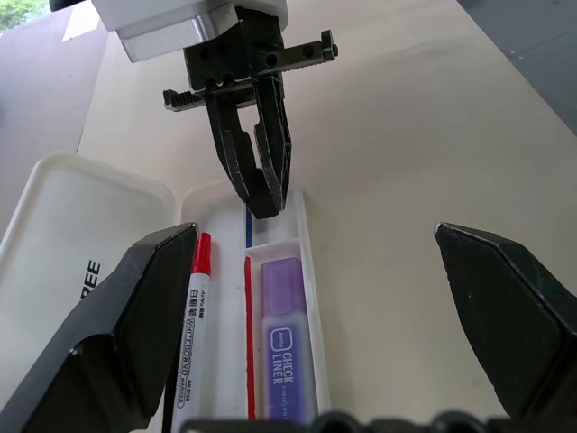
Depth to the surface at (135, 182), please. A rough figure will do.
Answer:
~25 centimeters
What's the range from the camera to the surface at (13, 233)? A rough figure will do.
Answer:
~19 centimeters
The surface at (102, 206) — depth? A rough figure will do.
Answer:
~23 centimeters
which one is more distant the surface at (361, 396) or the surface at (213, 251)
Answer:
The surface at (213, 251)
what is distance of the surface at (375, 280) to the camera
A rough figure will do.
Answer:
~21 centimeters
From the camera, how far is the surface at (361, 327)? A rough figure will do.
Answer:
~20 centimeters
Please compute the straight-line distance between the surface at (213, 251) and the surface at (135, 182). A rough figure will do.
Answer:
~7 centimeters
